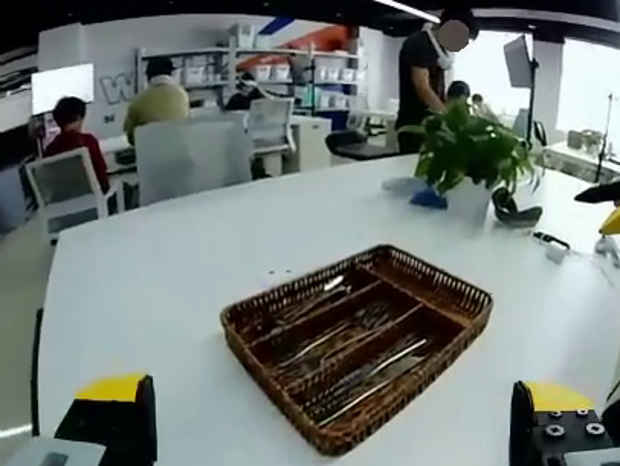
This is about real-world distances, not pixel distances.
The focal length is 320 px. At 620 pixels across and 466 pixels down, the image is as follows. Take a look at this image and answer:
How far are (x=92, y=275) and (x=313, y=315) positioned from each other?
506 millimetres

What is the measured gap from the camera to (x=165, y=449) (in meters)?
0.27

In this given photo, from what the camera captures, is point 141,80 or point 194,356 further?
point 141,80

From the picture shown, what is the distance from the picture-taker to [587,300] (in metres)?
0.47

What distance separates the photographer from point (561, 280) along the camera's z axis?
1.809 feet

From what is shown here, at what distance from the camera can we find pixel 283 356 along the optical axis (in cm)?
41.6

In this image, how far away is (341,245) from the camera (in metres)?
0.72

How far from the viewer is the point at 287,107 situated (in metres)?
2.86

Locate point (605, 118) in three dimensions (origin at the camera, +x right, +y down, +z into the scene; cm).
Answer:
(414.1, -162.2, 288.8)

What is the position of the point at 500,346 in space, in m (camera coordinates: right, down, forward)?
(0.290, 0.179, 0.415)

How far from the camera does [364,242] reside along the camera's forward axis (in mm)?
738

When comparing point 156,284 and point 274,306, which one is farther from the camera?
point 156,284

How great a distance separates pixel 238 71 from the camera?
13.996ft

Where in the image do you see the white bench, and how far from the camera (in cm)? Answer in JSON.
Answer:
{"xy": [182, 289], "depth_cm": 56.5}

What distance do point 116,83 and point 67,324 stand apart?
447.3 centimetres

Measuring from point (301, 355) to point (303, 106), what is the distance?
164.29 inches

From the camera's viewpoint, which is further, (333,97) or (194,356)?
(333,97)

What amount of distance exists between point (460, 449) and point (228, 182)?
3.887 feet
